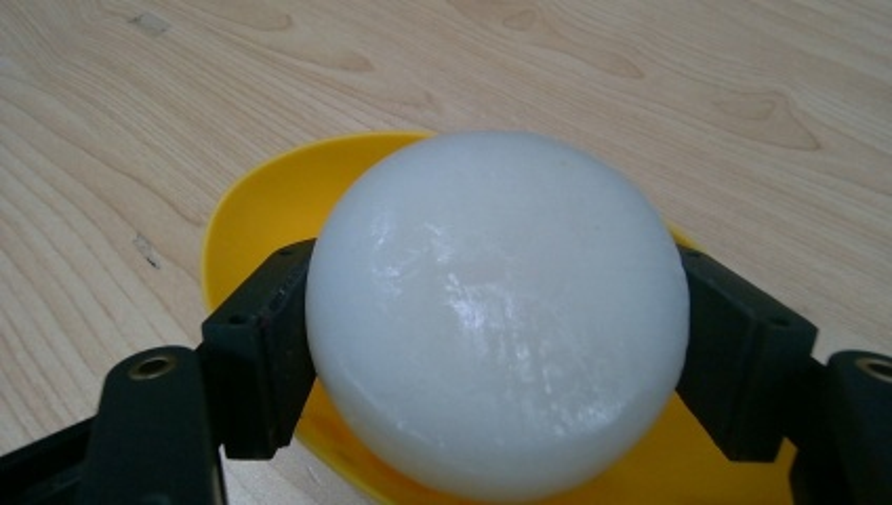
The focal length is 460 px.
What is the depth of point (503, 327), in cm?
6.9
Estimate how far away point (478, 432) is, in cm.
6.5
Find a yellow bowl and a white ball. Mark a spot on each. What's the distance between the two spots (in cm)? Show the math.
Yellow bowl: at (274, 209), depth ~ 11.4 cm
White ball: at (497, 289), depth ~ 7.1 cm
Gap across the image ~ 5.3 cm
Depth gap = 11.4 - 7.1 = 4.3 cm
Total distance = sqrt(gap across the image**2 + depth gap**2) = sqrt(5.3**2 + 4.3**2) = 6.8 cm
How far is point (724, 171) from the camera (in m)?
0.162
